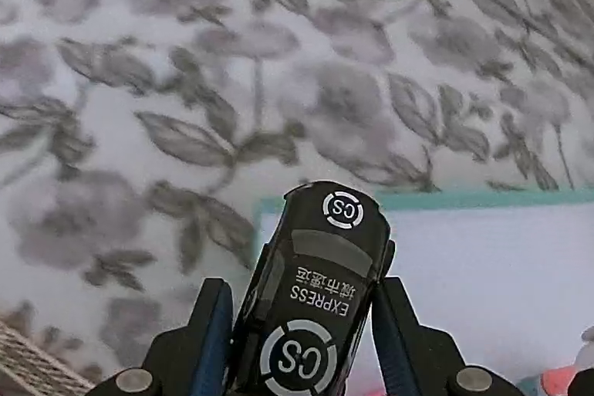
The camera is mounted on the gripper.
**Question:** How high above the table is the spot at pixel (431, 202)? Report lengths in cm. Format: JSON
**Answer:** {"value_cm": 2.4}

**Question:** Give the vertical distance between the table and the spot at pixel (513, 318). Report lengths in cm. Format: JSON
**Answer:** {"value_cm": 0.0}

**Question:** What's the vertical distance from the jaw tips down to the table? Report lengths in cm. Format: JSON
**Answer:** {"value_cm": 9.6}

